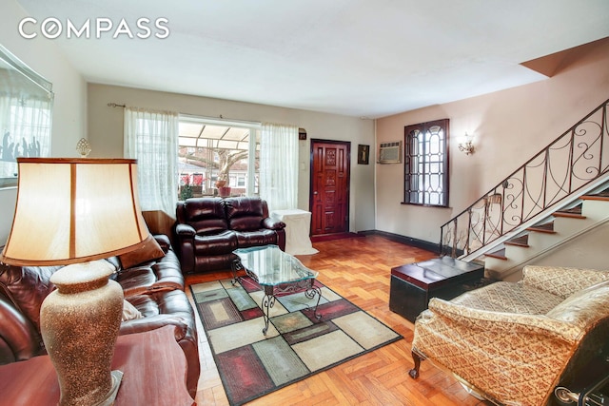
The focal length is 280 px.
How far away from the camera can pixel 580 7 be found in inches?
79.2

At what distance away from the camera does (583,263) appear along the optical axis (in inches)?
104

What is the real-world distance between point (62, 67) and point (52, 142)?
909 mm

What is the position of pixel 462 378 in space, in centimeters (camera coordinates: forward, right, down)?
(154, 88, 98)

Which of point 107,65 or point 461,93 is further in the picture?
point 461,93

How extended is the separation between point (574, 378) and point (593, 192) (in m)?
2.34

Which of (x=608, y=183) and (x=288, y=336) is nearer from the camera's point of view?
(x=288, y=336)

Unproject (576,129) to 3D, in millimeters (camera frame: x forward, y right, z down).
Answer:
(3328, 3268, -881)

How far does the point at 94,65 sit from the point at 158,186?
1.68m

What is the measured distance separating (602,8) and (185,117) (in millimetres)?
4737

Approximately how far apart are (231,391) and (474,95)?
16.0 ft

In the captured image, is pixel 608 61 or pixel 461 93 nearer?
pixel 608 61

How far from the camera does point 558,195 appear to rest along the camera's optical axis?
11.4ft

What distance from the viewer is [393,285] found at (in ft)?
8.68

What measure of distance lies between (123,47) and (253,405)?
10.9 ft

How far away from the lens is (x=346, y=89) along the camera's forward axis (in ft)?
13.3

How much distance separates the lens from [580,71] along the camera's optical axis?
10.7ft

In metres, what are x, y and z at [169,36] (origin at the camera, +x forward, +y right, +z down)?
(2.51, -1.22, -1.51)

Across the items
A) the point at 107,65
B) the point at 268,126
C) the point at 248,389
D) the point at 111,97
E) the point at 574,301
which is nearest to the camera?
the point at 574,301

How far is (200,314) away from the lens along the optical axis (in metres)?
2.59

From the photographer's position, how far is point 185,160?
4.70 metres

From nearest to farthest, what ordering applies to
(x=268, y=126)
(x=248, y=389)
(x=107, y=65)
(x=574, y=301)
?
(x=574, y=301), (x=248, y=389), (x=107, y=65), (x=268, y=126)

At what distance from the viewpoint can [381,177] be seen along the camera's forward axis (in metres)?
6.11
